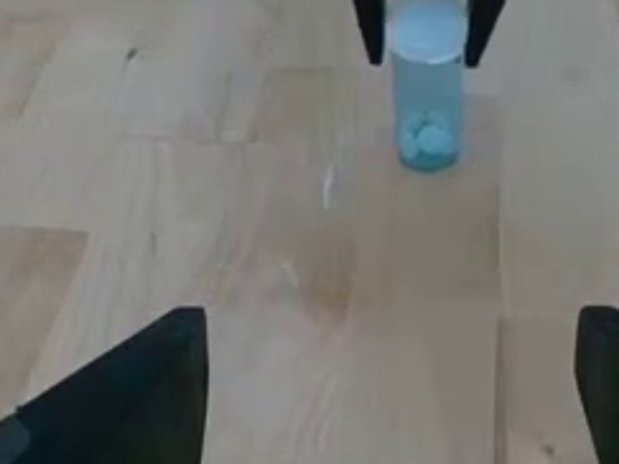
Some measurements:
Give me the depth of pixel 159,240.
~284 mm
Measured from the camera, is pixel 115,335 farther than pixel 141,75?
Nope
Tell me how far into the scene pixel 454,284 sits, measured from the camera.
~265 mm
